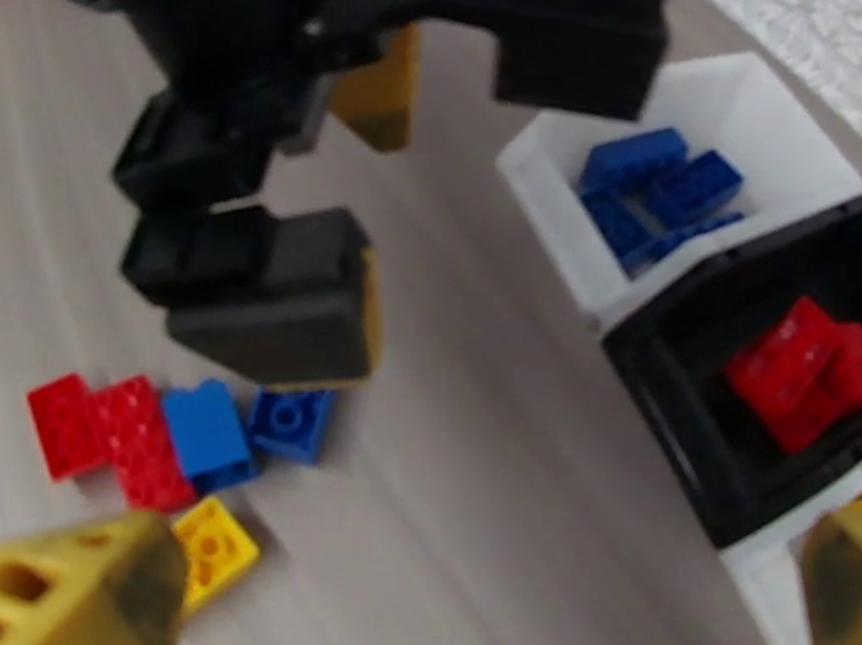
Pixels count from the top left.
1. Which image direction, left or right, takes a centred tool away from the yellow lego at pixel x=219, y=547?
right
2. Suppose a cable pulls the yellow lego at pixel x=219, y=547 and the small blue brick at pixel x=632, y=161 toward the lens at the same speed. Does the yellow lego at pixel x=219, y=547 arrive first?
yes
3. If the small blue brick at pixel x=632, y=161 is handed over to where the yellow lego at pixel x=219, y=547 sits, which way does it travel in the image, right or left?
left
4. Advising a photographer using on-camera flash on two matching objects: which risks being overexposed, the small blue brick at pixel x=632, y=161 or the yellow lego at pixel x=219, y=547?
the yellow lego
